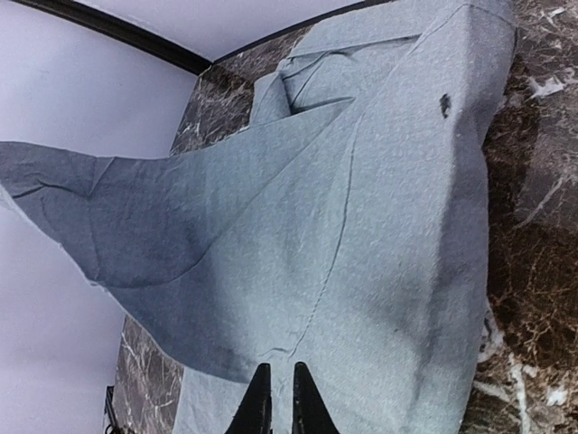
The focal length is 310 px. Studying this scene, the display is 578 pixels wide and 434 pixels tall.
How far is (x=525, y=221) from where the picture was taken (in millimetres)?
108

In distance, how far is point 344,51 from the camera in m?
0.193

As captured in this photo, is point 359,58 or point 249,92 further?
point 249,92

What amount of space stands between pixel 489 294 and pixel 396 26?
16.3cm

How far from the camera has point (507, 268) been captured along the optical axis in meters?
0.111

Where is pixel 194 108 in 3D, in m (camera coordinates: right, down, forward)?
(-0.139, -0.175, 0.467)

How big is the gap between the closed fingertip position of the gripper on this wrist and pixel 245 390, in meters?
0.130

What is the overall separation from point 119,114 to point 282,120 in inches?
16.35

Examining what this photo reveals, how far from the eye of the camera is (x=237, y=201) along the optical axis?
0.228 m

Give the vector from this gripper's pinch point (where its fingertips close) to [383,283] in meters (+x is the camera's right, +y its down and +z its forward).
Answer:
(0.043, -0.024, 0.031)

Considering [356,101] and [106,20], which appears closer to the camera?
[356,101]

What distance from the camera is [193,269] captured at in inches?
9.39

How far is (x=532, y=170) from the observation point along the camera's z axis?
0.109 metres

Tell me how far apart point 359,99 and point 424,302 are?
4.75 inches

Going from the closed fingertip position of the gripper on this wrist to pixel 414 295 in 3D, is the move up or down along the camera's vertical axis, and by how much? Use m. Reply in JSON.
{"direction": "up", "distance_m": 0.021}

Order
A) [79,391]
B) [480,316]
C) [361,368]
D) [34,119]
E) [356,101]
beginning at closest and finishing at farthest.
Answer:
1. [480,316]
2. [361,368]
3. [356,101]
4. [34,119]
5. [79,391]

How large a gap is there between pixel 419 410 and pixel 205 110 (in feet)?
1.413

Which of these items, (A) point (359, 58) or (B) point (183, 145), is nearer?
(A) point (359, 58)

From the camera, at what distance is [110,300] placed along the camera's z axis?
0.533 m

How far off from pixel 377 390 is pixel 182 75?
59.1 cm

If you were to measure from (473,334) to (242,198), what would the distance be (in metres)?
0.173

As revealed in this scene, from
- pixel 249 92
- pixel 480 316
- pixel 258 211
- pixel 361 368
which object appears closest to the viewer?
pixel 480 316

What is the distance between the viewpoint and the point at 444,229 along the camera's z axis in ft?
0.352

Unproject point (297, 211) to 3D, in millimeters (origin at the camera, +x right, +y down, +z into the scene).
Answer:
(10, -4, 189)

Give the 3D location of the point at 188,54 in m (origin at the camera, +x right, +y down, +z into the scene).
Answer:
(-0.173, -0.304, 0.507)

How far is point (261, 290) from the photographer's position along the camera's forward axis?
0.198m

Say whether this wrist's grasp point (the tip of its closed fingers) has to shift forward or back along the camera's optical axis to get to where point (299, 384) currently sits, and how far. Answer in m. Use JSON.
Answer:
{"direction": "back", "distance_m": 0.017}
